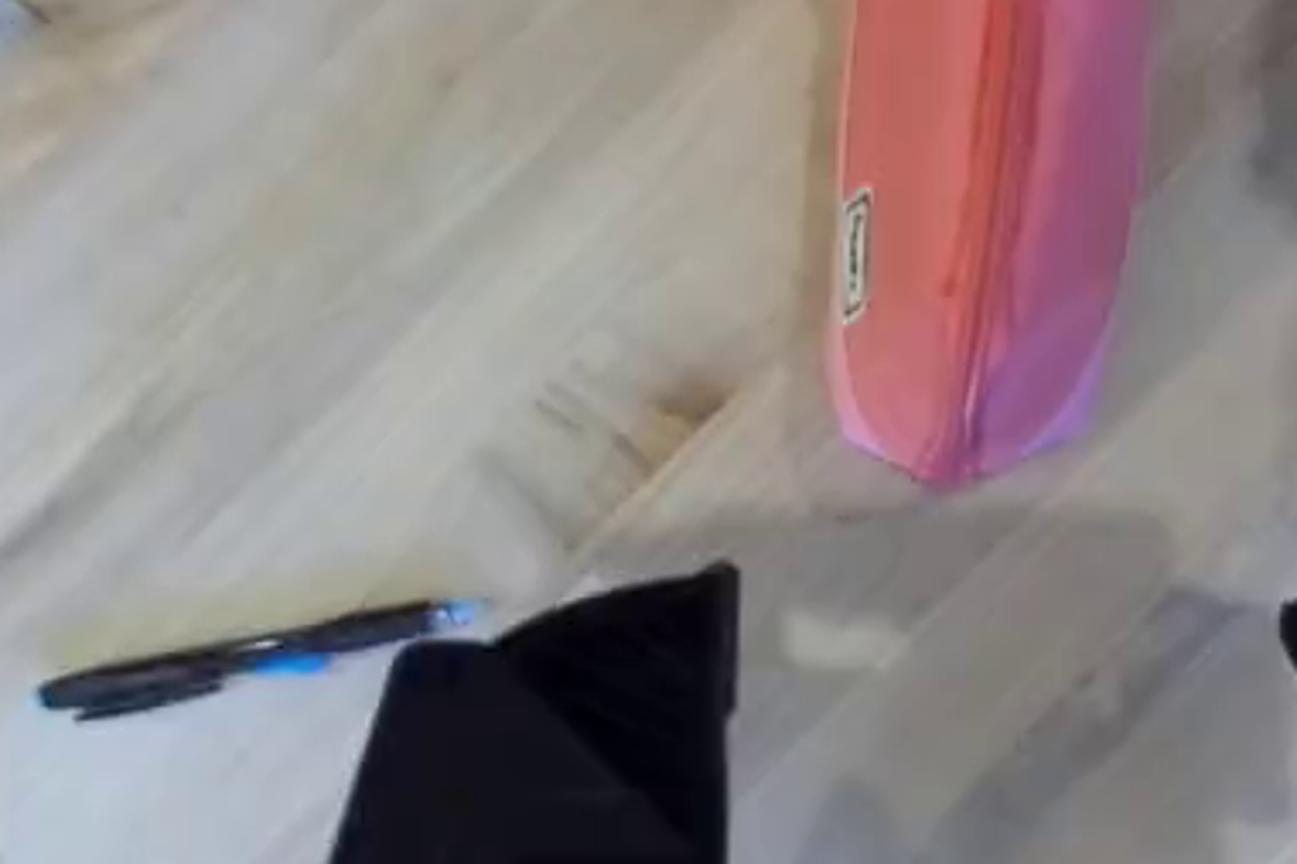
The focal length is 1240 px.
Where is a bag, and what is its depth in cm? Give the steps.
Pixel: (1001, 8)
Endpoints: (844, 162), (1137, 179)
Apparent span = sqrt((1137 - 844)**2 + (179 - 162)**2) = 293 px
Physical span ~ 7.7 cm
Depth = focal length * physical span / apparent span = 1240 * 7.7 / 293 = 32.6 cm
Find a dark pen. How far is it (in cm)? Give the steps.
Pixel: (175, 677)
Endpoints: (41, 706), (478, 613)
Apparent span = sqrt((478 - 41)**2 + (706 - 613)**2) = 447 px
Physical span ~ 14.5 cm
Depth = focal length * physical span / apparent span = 1240 * 14.5 / 447 = 40.2 cm
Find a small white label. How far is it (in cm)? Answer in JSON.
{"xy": [858, 206], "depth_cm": 34.0}
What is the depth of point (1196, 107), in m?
0.380
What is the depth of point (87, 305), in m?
0.407
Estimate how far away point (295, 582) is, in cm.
39.5
